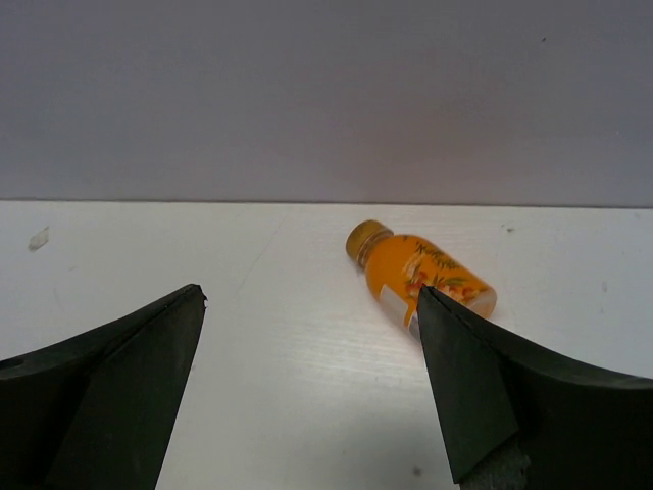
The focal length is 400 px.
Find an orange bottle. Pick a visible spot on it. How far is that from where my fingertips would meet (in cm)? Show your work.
Where the fingertips would meet: pixel (309, 295), depth ≈ 14.9 cm
Orange bottle: pixel (398, 262), depth ≈ 28.6 cm
Forward = object depth - fingertip depth = 28.6 - 14.9 = 13.7 cm
Right of the fingertips ≈ 5.7 cm
Down from the fingertips ≈ -0.8 cm
Total distance = √(forward² + right² + down²) = √(13.7² + 5.7² + (-0.8)²) = 14.9 cm
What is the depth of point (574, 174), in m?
0.289
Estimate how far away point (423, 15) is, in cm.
19.0
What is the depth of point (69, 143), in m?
0.350
